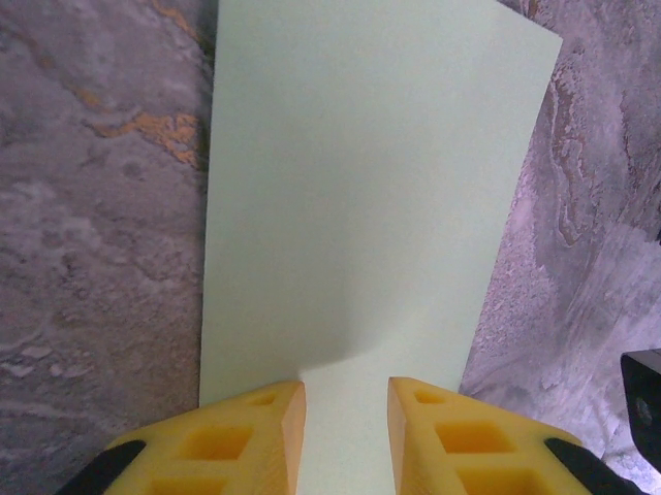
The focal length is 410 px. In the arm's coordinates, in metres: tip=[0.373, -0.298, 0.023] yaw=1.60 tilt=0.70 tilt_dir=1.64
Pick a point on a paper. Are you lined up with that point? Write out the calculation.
Paper: at (375, 119)
Spot straight below the gripper: (327, 388)
Error right in the picture ≈ 0.013 m
Error up in the picture ≈ 0.061 m
Picture right, in the arm's axes = (cos(yaw), sin(yaw)) = (cos(1.60), sin(1.60)) = (-0.029, 1.000)
Picture up, in the arm's axes = (-sin(yaw), cos(yaw)) = (-1.000, -0.029)
Move = error right * picture right + error up * picture up = 0.013 * (-0.029, 1.000) + 0.061 * (-1.000, -0.029) = (-0.061, 0.011) m
Goal = tip + move = (0.373, -0.298) + (-0.061, 0.011) = (0.312, -0.287) m
Length of the move = sqrt((-0.061)^2 + 0.011^2) = 0.062 m
Lined up (within 0.02 m)? 0.062 >= 0.02, so no
